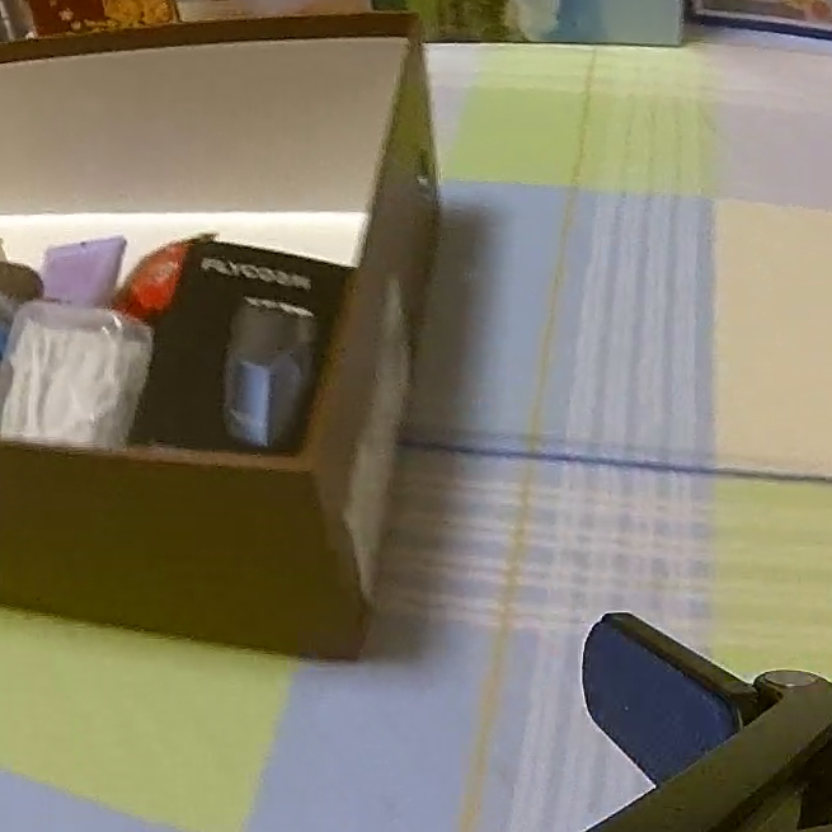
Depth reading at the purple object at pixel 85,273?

46.6 cm

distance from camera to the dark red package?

40.5 cm

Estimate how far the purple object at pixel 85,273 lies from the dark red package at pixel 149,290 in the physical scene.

7.5 cm

